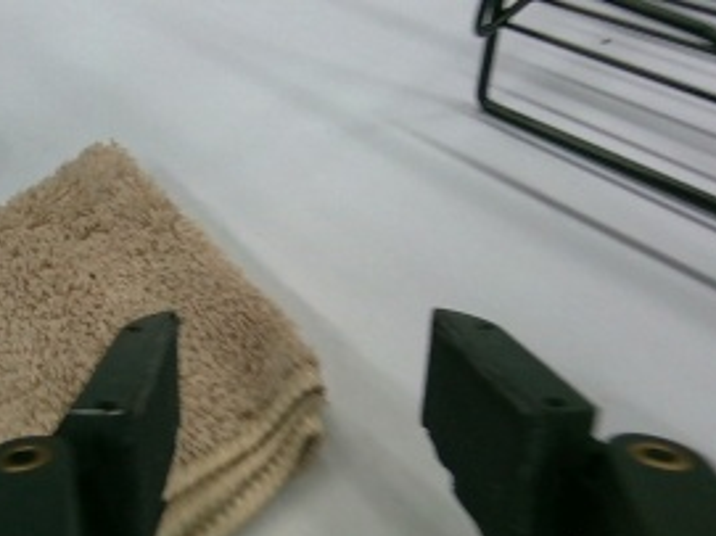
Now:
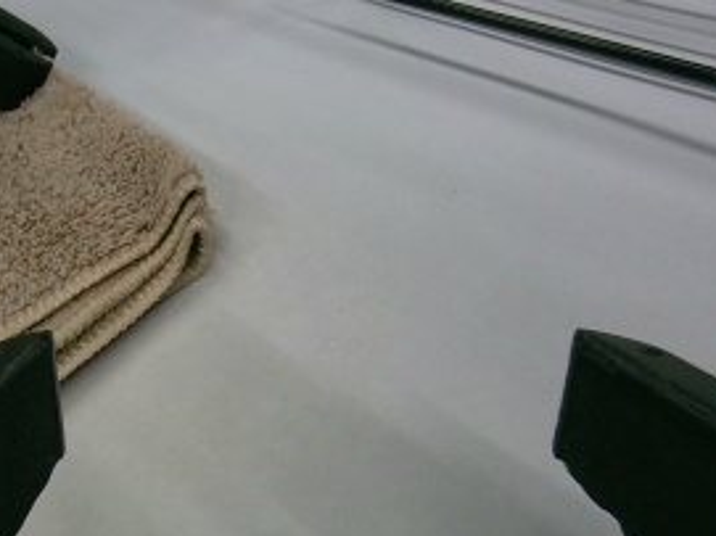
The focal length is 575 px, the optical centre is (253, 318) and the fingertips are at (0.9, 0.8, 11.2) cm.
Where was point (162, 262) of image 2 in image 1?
[265, 462]
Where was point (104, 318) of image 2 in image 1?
[196, 529]
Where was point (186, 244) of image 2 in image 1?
[297, 447]
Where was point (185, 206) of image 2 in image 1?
[299, 405]
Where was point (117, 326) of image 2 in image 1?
out of view
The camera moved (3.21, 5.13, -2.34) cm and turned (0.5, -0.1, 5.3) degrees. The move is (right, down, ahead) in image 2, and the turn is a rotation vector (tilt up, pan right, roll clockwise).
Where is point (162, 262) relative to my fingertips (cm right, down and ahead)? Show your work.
Same point in image 1: (265, 462)
Lens distortion: small
Without the rotation = (265, 462) rotated by (-0.5, 0.1, -5.3) degrees = (280, 466)
Parallax in y = 466 − 262 = 204 px
Pixels from centre = 466 − 318 = 148 px
Depth = (focal length × move down − pixels from centre × move ahead) ÷ parallax = (575 × 5.13 − 148 × (-2.34)) ÷ 204 = (2949.75 − (-346.32)) ÷ 204 = 3296.07 ÷ 204 = 16.2 cm
Right of the camera = (x − centre x) × depth ÷ focal length = (162 − 253) × 16.2 ÷ 575 = -2.6 cm
Down from the camera = (y − centre y) × depth ÷ focal length = (262 − 318) × 16.2 ÷ 575 = -1.6 cm
Offset = (right, down, depth) − fingertips = (-2.6, -1.6, 16.2) − (0.9, 0.8, 11.2) = (-3.5, -2.4, 5.0) cm
Would closing now pinch that exact spot? no
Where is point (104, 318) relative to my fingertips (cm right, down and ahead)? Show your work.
Same point in image 1: (196, 529)
Lens distortion: small
Without the rotation = (196, 529) rotated by (-0.5, 0.1, -5.3) degrees = (217, 539)
Parallax in y = 539 − 318 = 221 px
Pixels from centre = 539 − 318 = 221 px
Depth = (focal length × move down − pixels from centre × move ahead) ÷ parallax = (575 × 5.13 − 221 × (-2.34)) ÷ 221 = (2949.75 − (-517.14)) ÷ 221 = 3466.89 ÷ 221 = 15.7 cm
Right of the camera = (x − centre x) × depth ÷ focal length = (104 − 253) × 15.7 ÷ 575 = -4.1 cm
Down from the camera = (y − centre y) × depth ÷ focal length = (318 − 318) × 15.7 ÷ 575 = 0.0 cm
Offset = (right, down, depth) − fingertips = (-4.1, 0.0, 15.7) − (0.9, 0.8, 11.2) = (-5.0, -0.8, 4.5) cm
Would closing now pinch that exact spot? no
